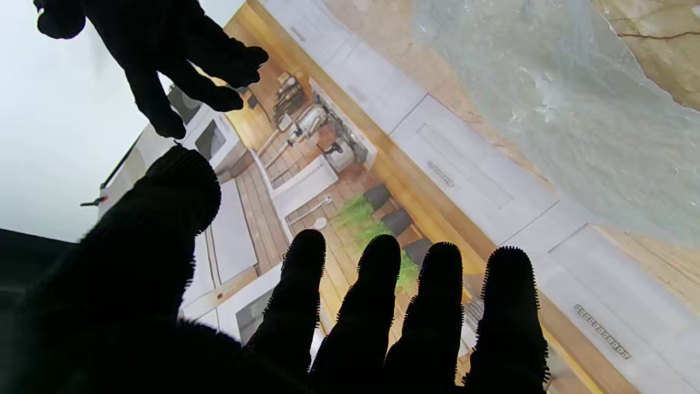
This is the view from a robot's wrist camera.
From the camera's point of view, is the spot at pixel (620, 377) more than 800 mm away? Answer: Nope
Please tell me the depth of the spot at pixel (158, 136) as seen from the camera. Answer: 1184 mm
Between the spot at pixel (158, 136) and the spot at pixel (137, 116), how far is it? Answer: 124 mm
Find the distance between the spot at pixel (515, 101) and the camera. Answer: 366 mm
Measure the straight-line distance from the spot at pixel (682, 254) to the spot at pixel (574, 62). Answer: 228 mm
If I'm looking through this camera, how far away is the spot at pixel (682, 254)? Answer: 291 mm
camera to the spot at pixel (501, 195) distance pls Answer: 529 mm
